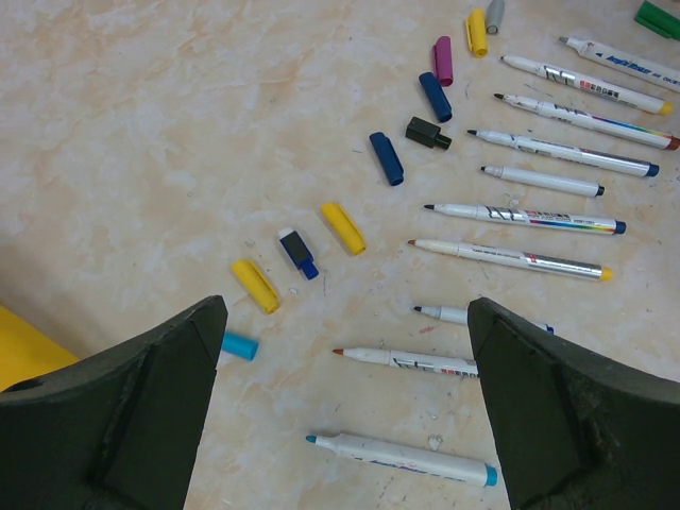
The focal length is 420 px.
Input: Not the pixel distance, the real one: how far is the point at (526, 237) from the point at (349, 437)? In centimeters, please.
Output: 17.8 centimeters
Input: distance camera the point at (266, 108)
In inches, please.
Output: 13.0 inches
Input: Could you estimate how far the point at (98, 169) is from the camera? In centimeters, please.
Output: 31.8 centimeters
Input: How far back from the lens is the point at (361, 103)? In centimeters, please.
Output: 32.8 centimeters
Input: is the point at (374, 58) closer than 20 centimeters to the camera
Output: nope
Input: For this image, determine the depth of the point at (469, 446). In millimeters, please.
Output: 247 millimeters
